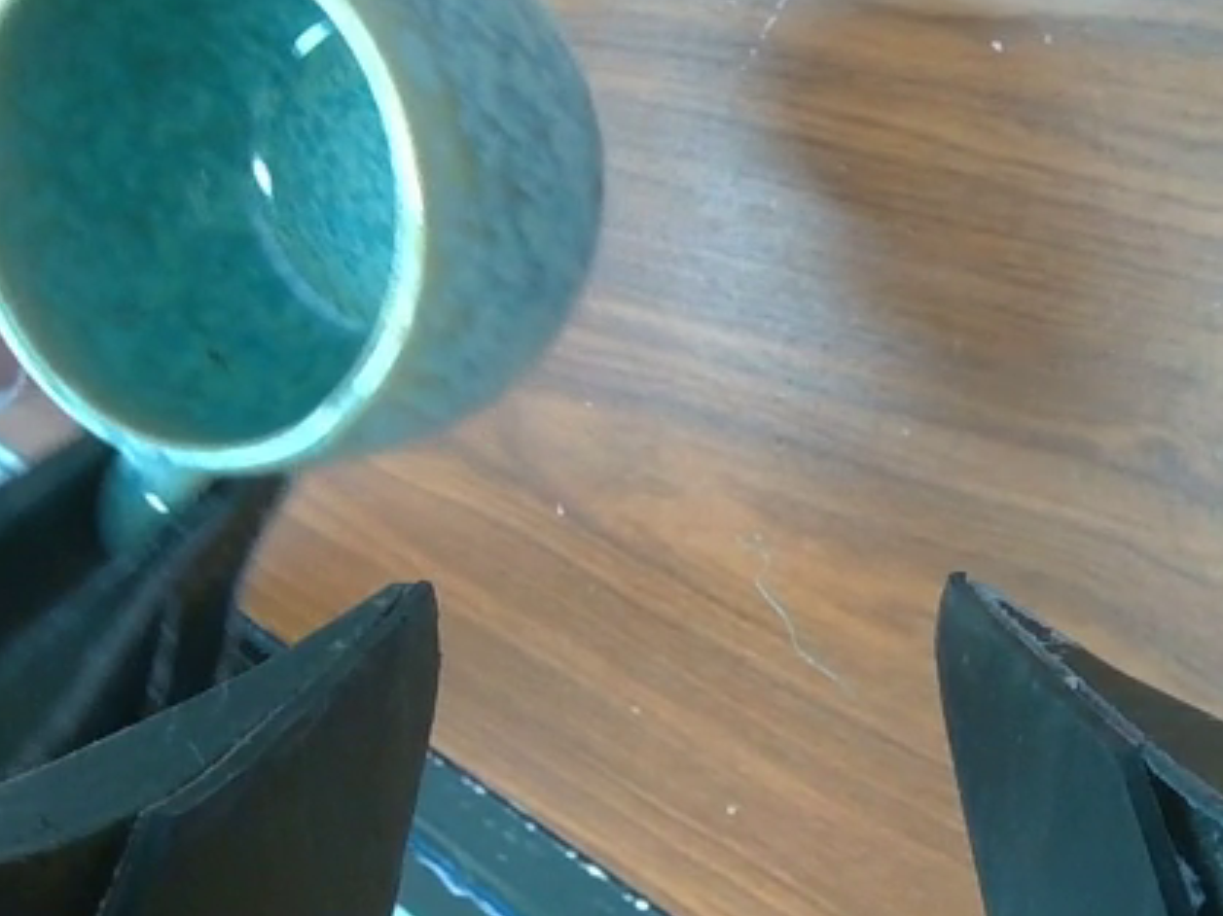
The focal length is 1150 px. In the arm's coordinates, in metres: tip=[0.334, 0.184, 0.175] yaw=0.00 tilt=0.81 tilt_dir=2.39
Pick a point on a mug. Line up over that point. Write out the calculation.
Mug: pixel (272, 150)
Where the gripper would land: (1108, 346)
Offset right in the picture: about -0.134 m
Offset up in the picture: about 0.047 m
Picture right, in the arm's axes = (cos(yaw), sin(yaw)) = (cos(0.00), sin(0.00)) = (1.000, 0.000)
Picture up, in the arm's axes = (-sin(yaw), cos(yaw)) = (0.000, 1.000)
Move = offset right * picture right + offset up * picture up = -0.134 * (1.000, 0.000) + 0.047 * (0.000, 1.000) = (-0.134, 0.047) m
Target = tip + move = (0.334, 0.184) + (-0.134, 0.047) = (0.200, 0.231) m
Distance to move = sqrt((-0.134)^2 + 0.047^2) = 0.142 m
Already lined up (within 0.02 m)? 0.142 >= 0.02, so no
